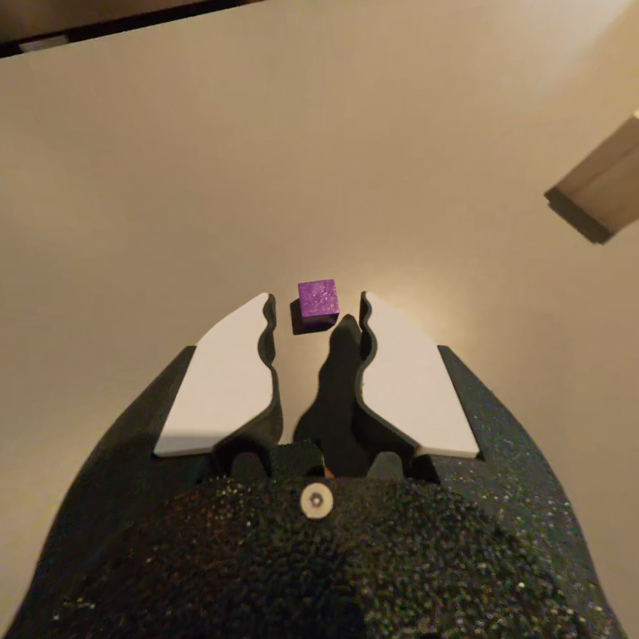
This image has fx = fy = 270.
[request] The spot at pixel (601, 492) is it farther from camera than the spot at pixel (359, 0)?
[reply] no
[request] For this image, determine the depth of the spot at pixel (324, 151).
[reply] roughly 0.200 m
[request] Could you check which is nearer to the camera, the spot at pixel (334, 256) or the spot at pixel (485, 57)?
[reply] the spot at pixel (334, 256)
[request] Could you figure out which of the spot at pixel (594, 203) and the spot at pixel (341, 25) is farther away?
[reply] the spot at pixel (341, 25)
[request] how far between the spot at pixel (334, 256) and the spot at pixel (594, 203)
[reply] roughly 0.177 m
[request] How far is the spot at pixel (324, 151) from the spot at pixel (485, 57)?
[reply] roughly 0.182 m
